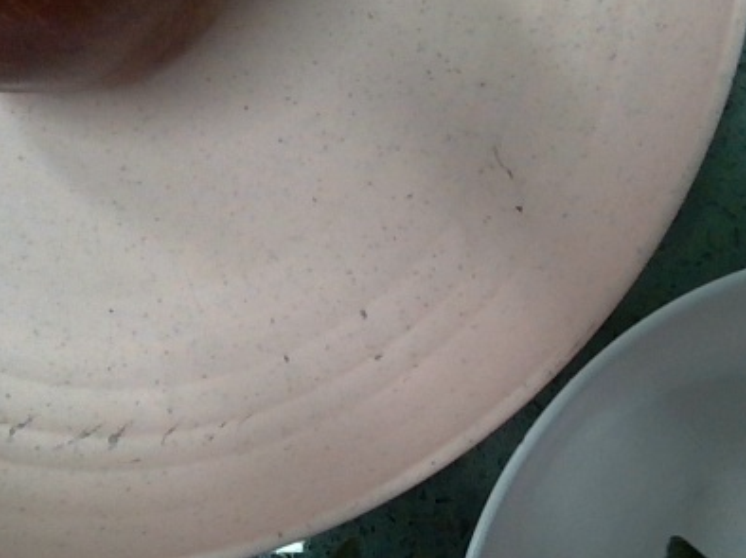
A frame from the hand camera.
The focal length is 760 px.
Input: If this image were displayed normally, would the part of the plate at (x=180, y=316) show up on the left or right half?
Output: Left.
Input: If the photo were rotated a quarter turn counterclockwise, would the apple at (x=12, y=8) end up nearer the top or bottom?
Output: Bottom.
